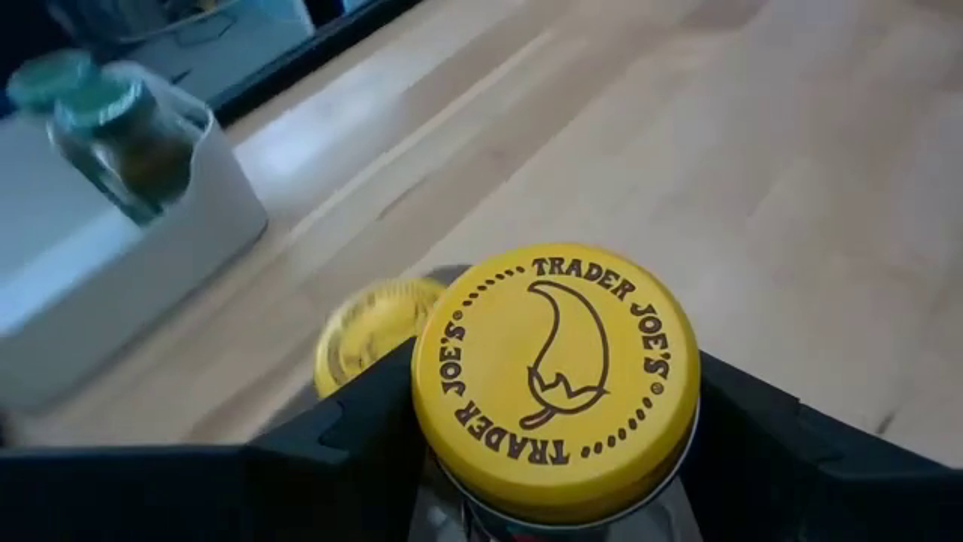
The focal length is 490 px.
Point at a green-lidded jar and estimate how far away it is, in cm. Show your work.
Position in the image: (112, 115)
Endpoints: (104, 163), (160, 104)
Span in the image = √((160 - 104)² + (163 - 104)²) = 81 px
Actual span ≈ 4.4 cm
Distance from the camera = focal length × actual span / span in the image = 490 × 4.4 / 81 = 26.6 cm
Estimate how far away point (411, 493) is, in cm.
8.6
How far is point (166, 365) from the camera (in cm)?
28.5
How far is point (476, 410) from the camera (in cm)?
7.3
